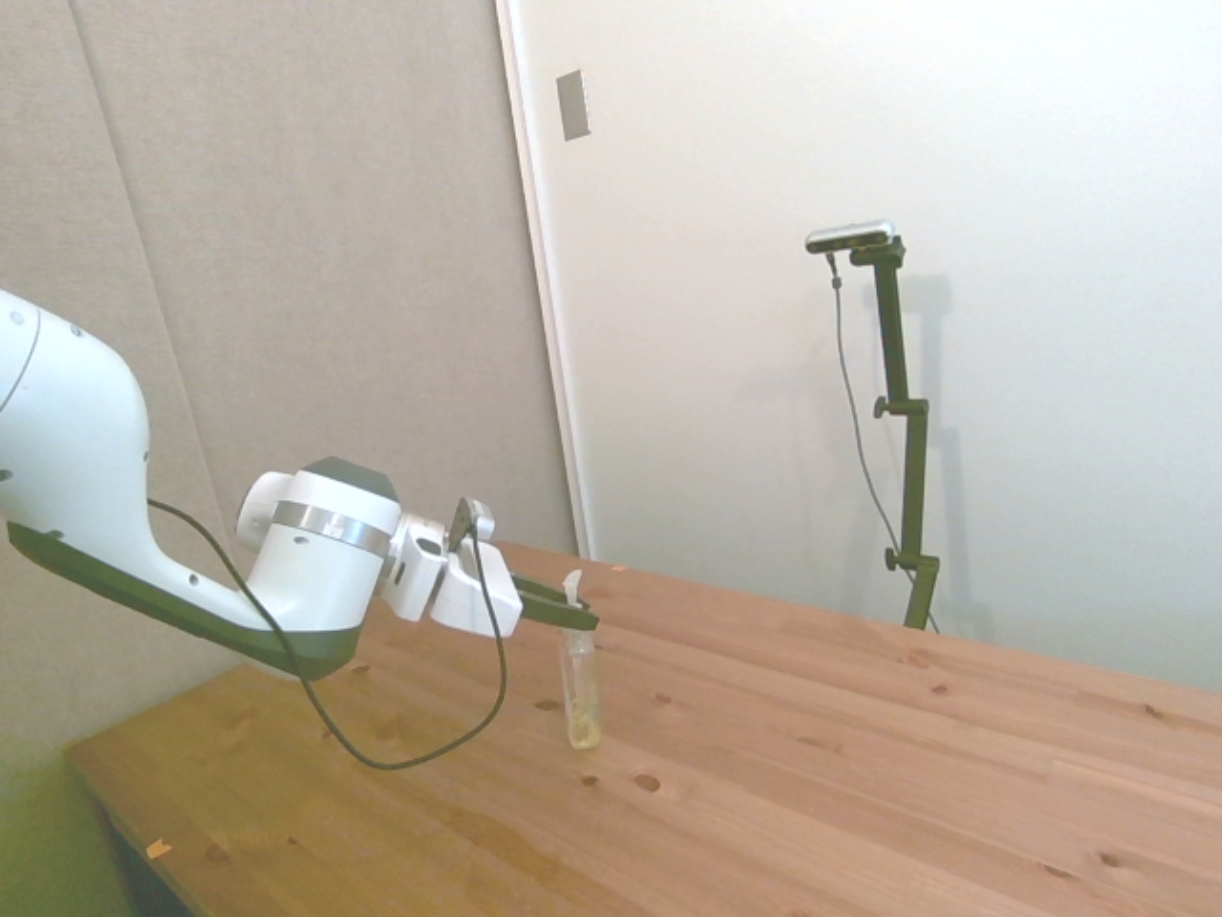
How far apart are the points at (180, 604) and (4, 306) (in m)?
0.21
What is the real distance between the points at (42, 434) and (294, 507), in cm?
19.6
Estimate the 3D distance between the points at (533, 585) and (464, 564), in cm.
8.4
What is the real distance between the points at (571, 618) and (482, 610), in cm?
12.9
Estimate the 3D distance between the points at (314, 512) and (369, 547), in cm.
5.1
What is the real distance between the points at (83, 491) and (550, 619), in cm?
42.6
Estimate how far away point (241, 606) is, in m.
0.55
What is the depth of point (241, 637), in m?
0.55
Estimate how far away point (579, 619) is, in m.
0.78
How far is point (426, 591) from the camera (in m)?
0.67
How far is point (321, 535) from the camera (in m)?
0.60
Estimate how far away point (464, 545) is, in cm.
82.4
